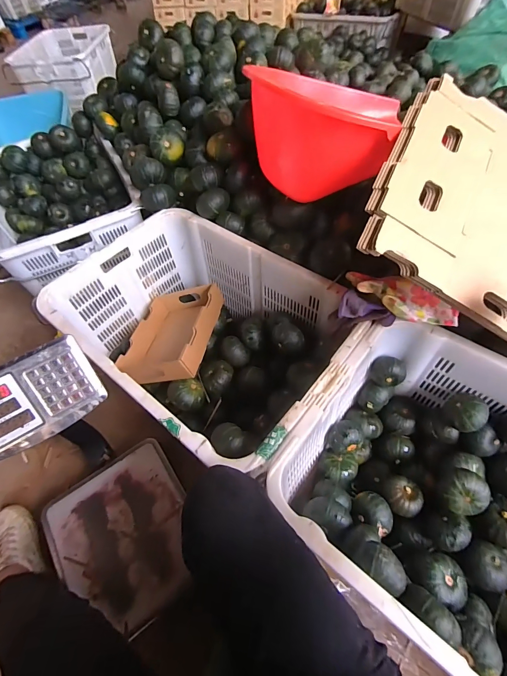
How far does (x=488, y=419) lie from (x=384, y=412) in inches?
8.33

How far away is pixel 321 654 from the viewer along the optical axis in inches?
15.03

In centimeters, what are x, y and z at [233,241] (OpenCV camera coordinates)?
(-5.1, -25.1, 86.1)

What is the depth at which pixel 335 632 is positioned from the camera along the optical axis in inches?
15.86

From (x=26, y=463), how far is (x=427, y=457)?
99.0 cm

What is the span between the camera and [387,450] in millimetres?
777

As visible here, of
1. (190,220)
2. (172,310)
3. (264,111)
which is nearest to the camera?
(264,111)

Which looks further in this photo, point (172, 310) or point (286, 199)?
point (172, 310)

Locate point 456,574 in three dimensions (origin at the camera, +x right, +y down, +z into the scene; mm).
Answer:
(352, 411, 575)

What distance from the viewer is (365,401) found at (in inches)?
30.87

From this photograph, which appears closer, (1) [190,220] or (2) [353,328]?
(2) [353,328]

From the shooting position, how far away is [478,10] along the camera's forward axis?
1.448 metres

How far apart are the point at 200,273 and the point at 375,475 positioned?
0.756m

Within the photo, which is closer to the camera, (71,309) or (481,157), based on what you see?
(481,157)

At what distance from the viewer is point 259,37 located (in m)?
1.045

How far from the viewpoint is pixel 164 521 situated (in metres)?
0.720

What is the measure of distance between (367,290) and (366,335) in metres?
0.092

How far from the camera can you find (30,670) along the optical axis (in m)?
0.439

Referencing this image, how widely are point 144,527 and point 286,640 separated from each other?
0.428 metres

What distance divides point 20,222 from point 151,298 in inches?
22.16

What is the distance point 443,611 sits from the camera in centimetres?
48.5

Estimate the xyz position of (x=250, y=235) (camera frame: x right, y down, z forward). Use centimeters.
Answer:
(-0.7, -27.2, 87.5)

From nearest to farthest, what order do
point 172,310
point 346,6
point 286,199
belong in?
1. point 286,199
2. point 172,310
3. point 346,6
